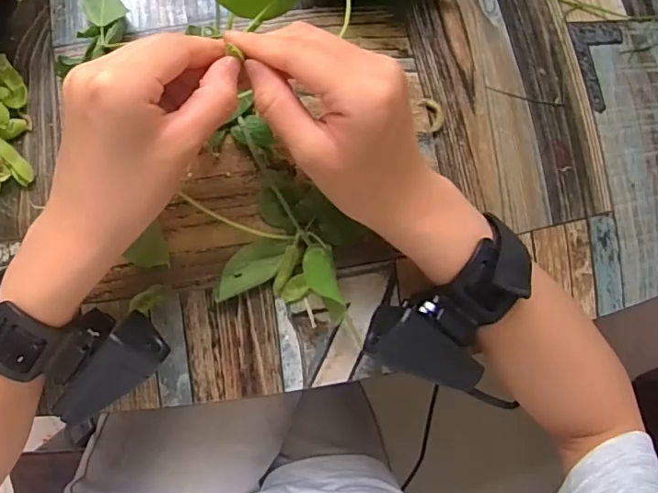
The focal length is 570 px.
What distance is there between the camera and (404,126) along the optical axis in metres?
0.249

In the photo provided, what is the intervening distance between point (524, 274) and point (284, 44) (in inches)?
6.46

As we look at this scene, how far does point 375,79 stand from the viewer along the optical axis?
235 millimetres

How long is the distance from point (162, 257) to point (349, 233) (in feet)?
0.349

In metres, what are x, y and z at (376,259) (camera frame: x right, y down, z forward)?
(0.029, 0.008, 0.338)

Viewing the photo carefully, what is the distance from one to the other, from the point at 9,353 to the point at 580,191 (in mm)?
364

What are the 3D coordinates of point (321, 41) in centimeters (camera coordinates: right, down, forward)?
(0.0, -9.0, 24.3)

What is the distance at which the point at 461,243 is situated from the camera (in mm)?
284

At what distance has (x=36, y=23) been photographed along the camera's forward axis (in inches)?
11.92

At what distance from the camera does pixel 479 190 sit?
0.355 m

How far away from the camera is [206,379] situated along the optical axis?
1.029 ft

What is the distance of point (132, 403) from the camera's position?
30.6 centimetres

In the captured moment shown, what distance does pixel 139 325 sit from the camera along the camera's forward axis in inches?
10.54

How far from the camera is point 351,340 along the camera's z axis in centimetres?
33.2

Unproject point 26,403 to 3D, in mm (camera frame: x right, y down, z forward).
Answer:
(-153, 87, 260)

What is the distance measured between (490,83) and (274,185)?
0.166 metres

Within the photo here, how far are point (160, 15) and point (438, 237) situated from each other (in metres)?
0.212
